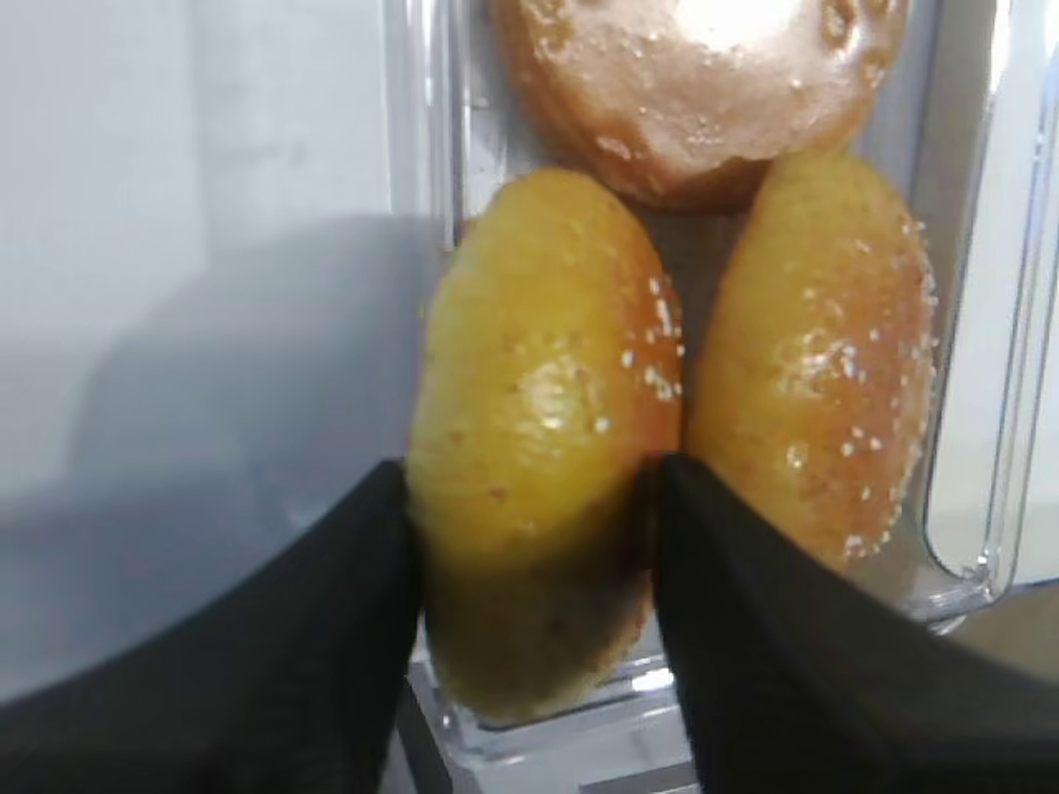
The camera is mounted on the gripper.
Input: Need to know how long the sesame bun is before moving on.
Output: about 8.5 centimetres
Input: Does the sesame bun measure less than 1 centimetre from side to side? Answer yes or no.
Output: no
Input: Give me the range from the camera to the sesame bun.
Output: about 10.4 centimetres
